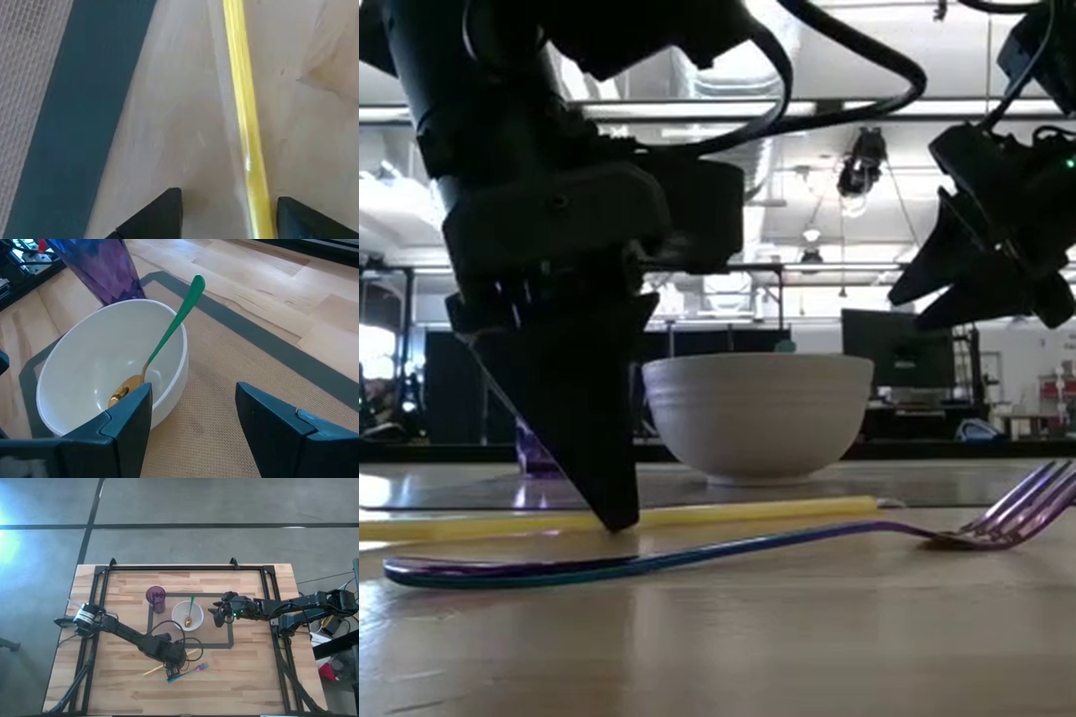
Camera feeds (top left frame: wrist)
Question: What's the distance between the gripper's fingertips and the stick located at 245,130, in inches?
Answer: 1.1

